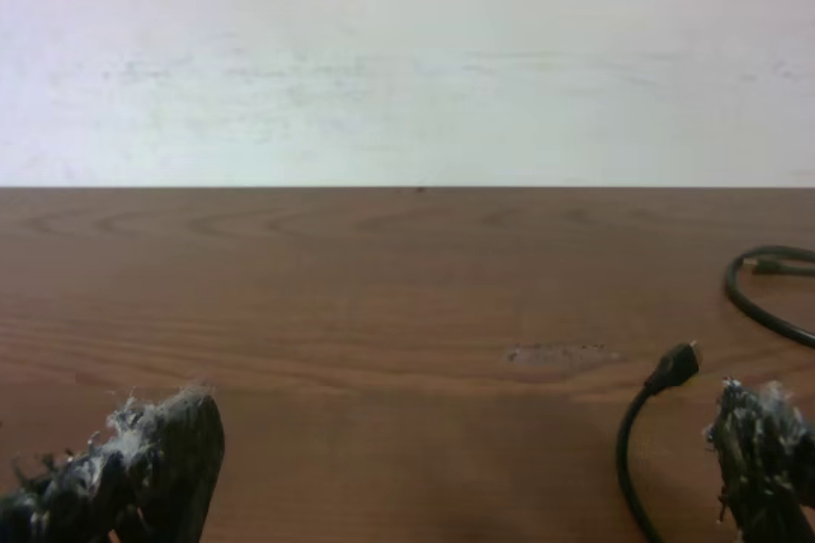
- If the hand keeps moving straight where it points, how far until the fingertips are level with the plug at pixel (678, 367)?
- Only counting the approach direction, the plug at pixel (678, 367) is forward of the fingertip plane by 19.9 centimetres.
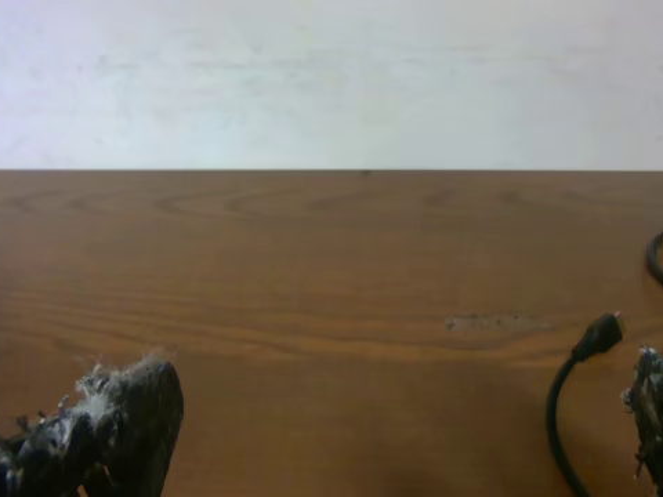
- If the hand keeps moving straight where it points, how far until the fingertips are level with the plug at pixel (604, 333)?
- Only counting the approach direction, the plug at pixel (604, 333) is forward of the fingertip plane by 20.0 centimetres.
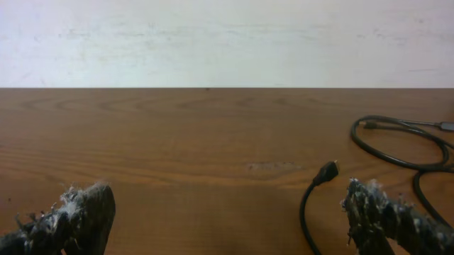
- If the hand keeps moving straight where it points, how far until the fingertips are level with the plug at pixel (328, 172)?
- Only counting the approach direction, the plug at pixel (328, 172) is forward of the fingertip plane by 20.0 centimetres.
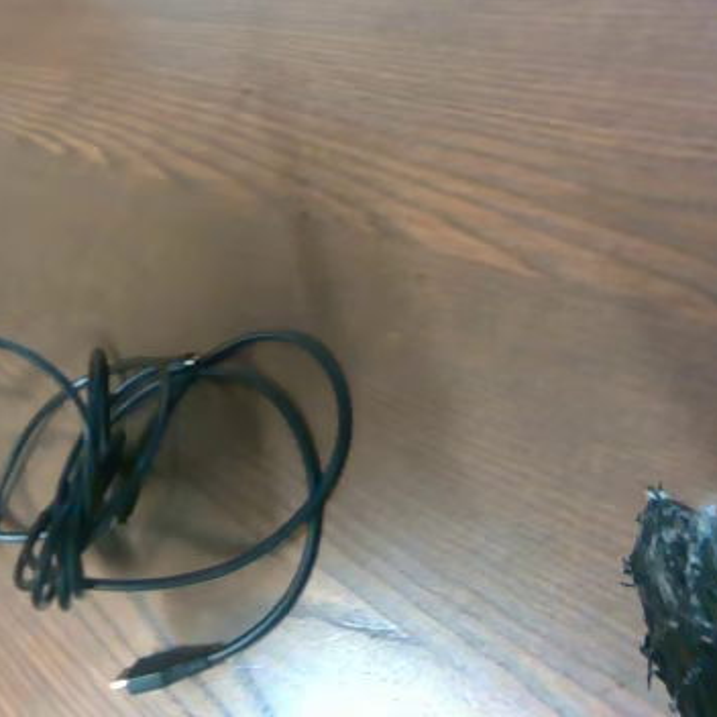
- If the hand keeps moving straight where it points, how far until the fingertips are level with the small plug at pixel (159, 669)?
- Only counting the approach direction, the small plug at pixel (159, 669) is forward of the fingertip plane by 16.9 centimetres.
